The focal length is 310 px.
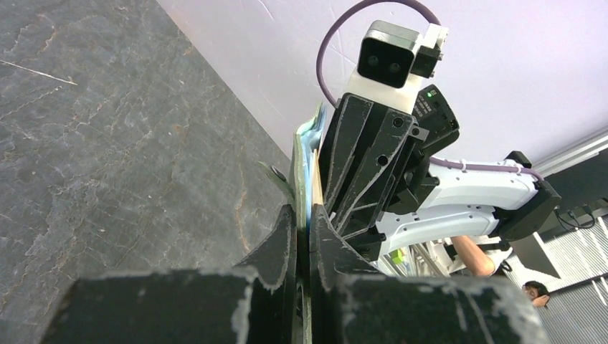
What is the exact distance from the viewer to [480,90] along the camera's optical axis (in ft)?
2.186

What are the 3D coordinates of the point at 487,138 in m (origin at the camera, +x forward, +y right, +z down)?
(0.712, 0.412, -0.079)

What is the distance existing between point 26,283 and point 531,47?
2.730 ft

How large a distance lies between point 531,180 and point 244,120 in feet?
1.733

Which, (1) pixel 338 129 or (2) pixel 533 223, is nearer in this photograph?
(1) pixel 338 129

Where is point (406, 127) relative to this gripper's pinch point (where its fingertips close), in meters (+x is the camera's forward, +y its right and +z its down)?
(0.084, 0.076, -0.053)

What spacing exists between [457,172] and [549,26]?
430mm

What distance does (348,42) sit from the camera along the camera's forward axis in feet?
2.163

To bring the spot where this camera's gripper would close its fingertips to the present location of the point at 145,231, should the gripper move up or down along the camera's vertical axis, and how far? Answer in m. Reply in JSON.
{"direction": "down", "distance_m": 0.045}

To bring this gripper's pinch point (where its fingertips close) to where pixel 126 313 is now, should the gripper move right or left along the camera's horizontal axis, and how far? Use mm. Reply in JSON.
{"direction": "left", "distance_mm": 17}

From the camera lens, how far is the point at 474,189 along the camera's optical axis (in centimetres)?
41.3

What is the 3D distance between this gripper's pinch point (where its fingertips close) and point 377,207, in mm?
127

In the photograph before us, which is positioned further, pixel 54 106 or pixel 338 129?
pixel 54 106

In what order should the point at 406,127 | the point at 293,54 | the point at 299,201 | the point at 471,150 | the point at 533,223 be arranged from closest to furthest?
the point at 299,201, the point at 406,127, the point at 533,223, the point at 293,54, the point at 471,150

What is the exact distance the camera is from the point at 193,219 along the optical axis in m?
0.398

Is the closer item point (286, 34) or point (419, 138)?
point (419, 138)

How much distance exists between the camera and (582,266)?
3.896 meters

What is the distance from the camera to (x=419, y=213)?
480 millimetres

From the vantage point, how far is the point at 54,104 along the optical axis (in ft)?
1.063

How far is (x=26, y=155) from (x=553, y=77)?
33.90 inches

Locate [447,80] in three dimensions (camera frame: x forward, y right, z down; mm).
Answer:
(664, 299, -199)

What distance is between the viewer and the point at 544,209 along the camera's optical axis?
0.450 metres

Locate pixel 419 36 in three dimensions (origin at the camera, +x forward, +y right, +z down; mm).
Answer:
(235, 85, -105)

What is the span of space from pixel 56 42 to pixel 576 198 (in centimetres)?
109.0

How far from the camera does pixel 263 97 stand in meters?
0.733

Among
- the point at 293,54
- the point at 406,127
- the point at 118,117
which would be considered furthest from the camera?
the point at 293,54

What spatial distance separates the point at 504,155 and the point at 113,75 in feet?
2.606
